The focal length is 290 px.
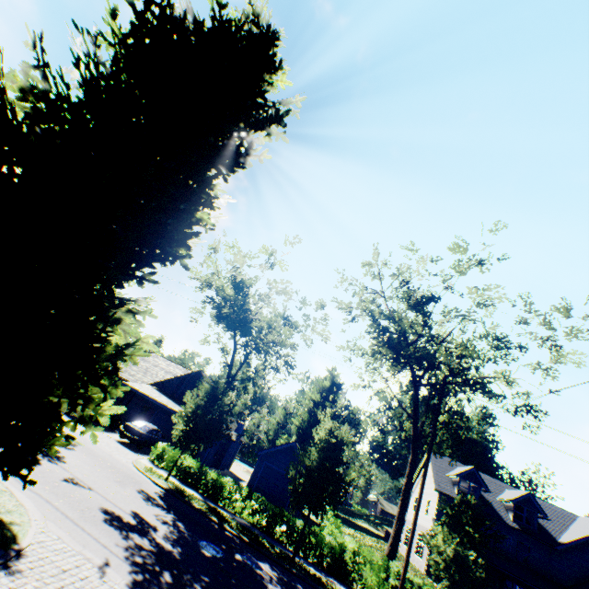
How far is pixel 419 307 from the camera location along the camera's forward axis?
21.9 m

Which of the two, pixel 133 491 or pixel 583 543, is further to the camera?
pixel 583 543

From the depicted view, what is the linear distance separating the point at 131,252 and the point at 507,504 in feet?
133

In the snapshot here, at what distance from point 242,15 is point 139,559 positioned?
15587 mm

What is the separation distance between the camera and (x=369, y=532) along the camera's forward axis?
4428 cm

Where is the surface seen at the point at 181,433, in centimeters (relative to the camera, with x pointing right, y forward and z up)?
(-702, 1833, -862)

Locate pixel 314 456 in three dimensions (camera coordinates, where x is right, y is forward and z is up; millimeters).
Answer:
(1068, 15898, -8769)

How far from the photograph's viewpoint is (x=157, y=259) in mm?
6320

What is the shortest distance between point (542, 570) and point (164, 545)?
34674mm

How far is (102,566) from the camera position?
7227 mm

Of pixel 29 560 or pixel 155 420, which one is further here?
pixel 155 420

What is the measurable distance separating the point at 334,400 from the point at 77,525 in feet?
188

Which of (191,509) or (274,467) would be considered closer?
(191,509)

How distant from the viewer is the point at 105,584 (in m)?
6.67

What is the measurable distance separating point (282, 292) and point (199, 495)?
1346cm

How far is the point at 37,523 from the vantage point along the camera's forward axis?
7.57 meters

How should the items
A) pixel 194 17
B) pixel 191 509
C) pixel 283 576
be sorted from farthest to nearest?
pixel 191 509 > pixel 283 576 > pixel 194 17

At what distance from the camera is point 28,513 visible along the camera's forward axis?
7.63 m

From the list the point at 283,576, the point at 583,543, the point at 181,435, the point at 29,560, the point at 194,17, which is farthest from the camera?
the point at 583,543

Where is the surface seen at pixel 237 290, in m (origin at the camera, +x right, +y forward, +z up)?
(-4.05, 21.08, 0.30)

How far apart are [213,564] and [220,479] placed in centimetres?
894

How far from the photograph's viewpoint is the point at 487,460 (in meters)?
65.5

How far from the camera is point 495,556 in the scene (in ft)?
86.3
